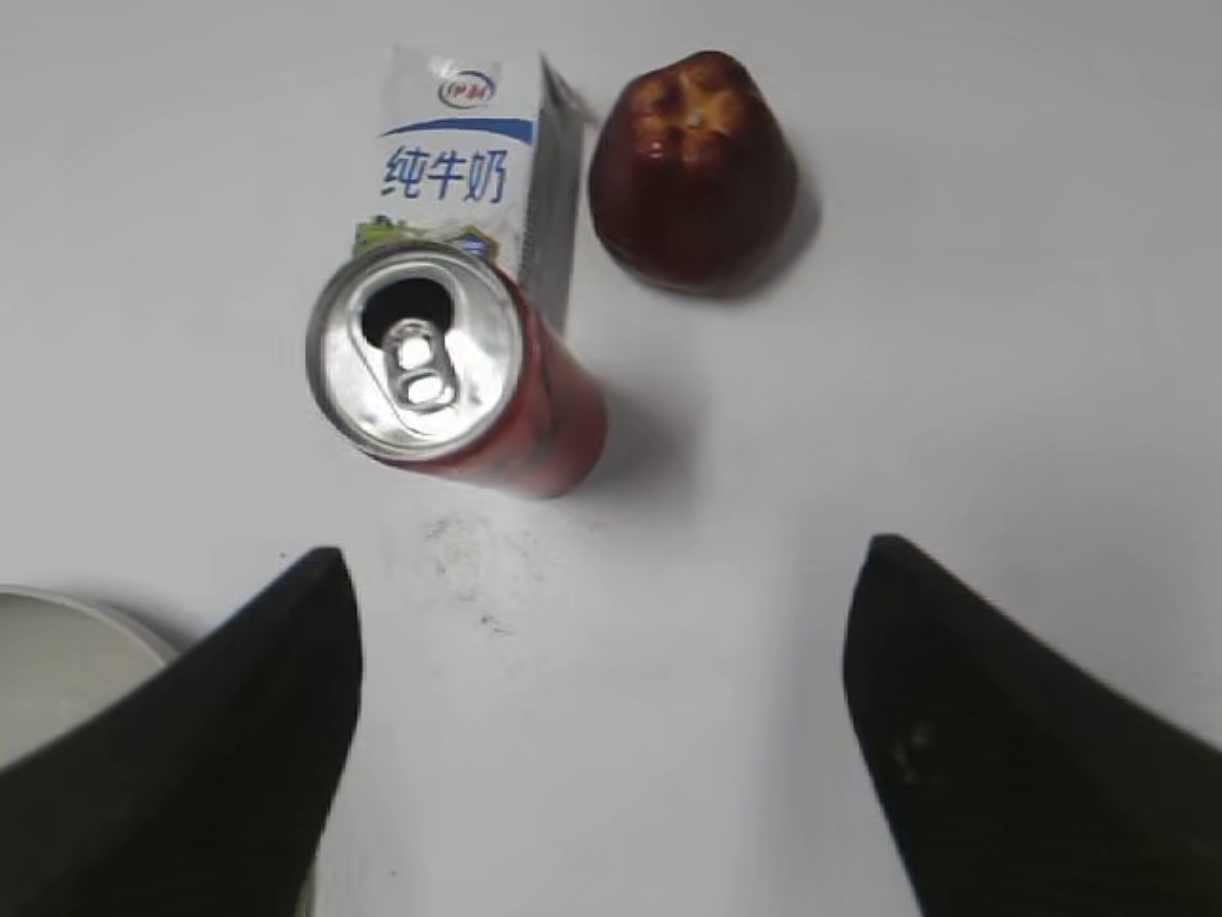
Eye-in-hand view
Suppose the dark red fruit near column 692, row 170 is moved to where the cola now sits. Which way does it go in the image, left or right?
=> left
If the items were listed from top to bottom as they appear in the image, would the dark red fruit near column 692, row 170 come before the cola?
=> yes
To nest the cola onto the dark red fruit near column 692, row 170, which horizontal direction must the cola move as the camera sees it: left or right?
=> right
If the photo is trimmed a little at a time from the top, which of the dark red fruit near column 692, row 170 or the cola gets cut off first?
=> the dark red fruit
